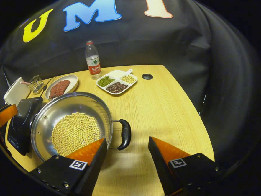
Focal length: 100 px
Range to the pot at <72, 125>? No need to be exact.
262 mm
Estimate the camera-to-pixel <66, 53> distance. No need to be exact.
438 mm
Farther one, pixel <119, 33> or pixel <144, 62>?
Pixel <144, 62>
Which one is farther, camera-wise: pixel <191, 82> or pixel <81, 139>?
Pixel <191, 82>
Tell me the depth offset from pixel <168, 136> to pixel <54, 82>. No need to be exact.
182 mm
